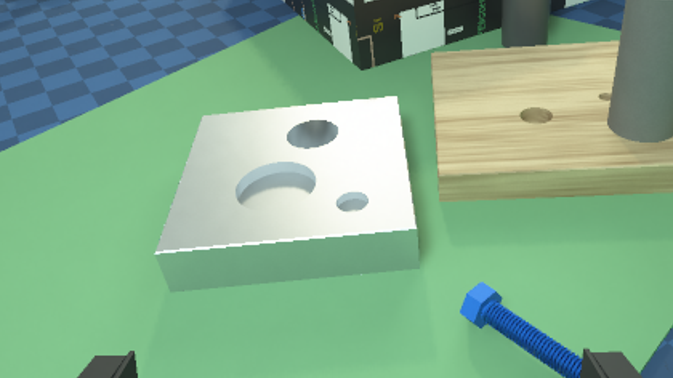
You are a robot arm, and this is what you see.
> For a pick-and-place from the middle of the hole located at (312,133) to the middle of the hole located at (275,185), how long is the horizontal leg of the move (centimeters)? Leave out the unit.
4
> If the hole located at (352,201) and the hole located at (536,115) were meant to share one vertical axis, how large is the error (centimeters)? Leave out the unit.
10
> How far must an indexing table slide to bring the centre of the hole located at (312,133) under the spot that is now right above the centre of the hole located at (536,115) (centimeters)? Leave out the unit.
10
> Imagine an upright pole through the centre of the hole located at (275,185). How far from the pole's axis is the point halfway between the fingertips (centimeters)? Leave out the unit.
12
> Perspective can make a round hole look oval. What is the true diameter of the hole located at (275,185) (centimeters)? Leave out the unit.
3
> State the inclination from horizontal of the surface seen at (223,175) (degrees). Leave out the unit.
0
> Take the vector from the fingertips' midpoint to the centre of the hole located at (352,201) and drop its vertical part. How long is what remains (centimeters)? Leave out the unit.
10
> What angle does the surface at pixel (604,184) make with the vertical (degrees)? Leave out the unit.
0
